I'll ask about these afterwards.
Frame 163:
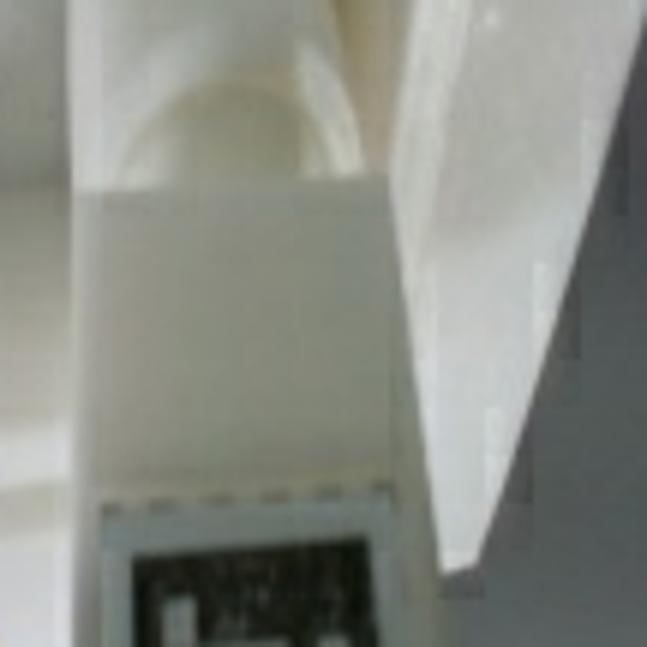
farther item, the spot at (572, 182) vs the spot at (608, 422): spot at (608, 422)
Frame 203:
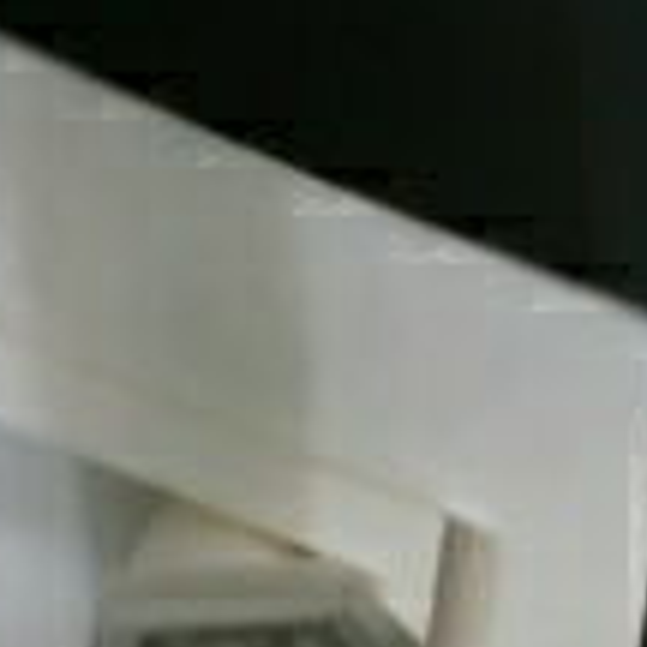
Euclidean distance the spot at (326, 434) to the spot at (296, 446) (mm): 4
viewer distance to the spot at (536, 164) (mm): 153
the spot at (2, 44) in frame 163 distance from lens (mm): 121
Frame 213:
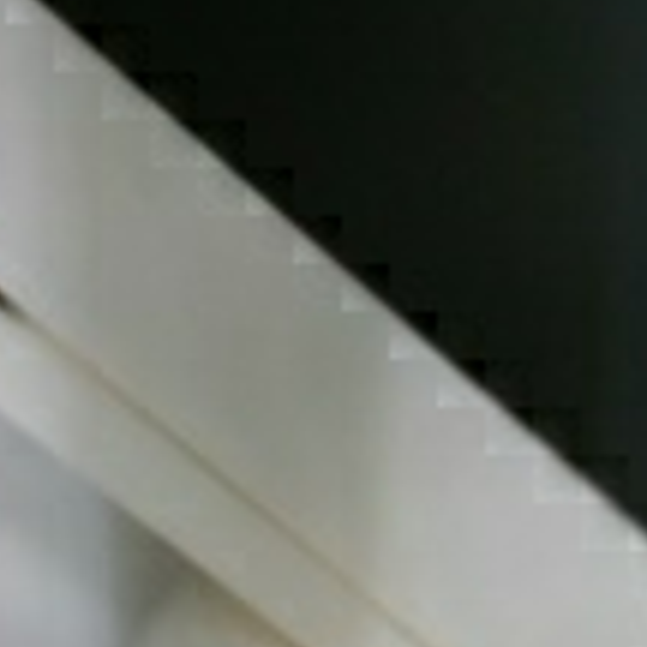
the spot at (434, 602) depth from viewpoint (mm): 127
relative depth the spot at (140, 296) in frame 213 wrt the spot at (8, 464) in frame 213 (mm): -22
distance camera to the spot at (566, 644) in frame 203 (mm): 130
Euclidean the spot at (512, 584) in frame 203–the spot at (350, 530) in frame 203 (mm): 22
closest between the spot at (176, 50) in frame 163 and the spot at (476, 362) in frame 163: spot at (176, 50) in frame 163
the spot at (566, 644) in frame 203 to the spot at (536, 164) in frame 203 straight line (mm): 44
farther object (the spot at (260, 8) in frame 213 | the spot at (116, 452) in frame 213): spot at (260, 8) in frame 213
